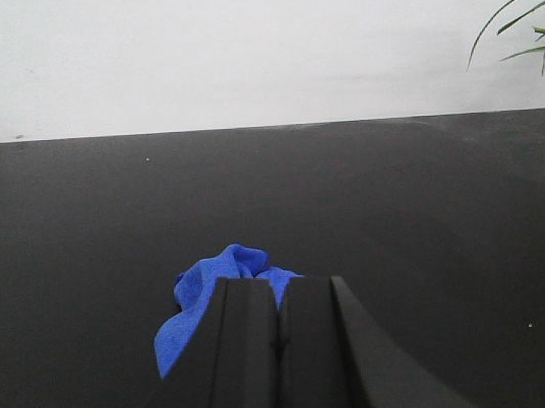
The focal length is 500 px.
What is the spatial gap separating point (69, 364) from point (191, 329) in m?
0.104

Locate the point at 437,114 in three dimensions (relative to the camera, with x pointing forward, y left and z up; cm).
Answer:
(85.8, -28.3, 15.5)

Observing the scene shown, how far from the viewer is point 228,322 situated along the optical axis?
0.313ft

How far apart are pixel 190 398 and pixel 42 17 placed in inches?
31.42

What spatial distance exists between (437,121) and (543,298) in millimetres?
467

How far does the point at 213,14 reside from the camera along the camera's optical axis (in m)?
0.752

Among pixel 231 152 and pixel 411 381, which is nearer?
pixel 411 381

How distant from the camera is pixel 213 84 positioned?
0.805 metres

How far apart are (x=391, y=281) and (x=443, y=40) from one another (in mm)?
522

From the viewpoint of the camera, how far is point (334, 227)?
52.6cm

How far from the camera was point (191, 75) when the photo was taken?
0.795 m

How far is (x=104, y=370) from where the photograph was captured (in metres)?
0.359

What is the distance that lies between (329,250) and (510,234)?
0.179m

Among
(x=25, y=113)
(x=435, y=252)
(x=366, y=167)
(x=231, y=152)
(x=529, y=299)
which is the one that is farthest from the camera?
(x=25, y=113)

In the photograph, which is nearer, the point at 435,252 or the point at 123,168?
the point at 435,252

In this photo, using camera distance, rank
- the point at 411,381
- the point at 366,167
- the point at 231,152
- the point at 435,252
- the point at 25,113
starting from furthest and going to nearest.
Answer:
the point at 25,113 > the point at 231,152 > the point at 366,167 > the point at 435,252 > the point at 411,381

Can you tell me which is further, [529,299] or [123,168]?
[123,168]

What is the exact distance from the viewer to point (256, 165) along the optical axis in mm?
689

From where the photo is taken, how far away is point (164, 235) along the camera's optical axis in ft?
1.728

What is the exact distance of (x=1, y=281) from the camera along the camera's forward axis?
466 millimetres

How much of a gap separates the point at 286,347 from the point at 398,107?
2.652ft

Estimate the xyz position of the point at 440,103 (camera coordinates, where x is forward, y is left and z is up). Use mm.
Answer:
(850, -286, 173)

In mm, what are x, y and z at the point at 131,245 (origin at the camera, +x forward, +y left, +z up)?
(513, 142, -41)
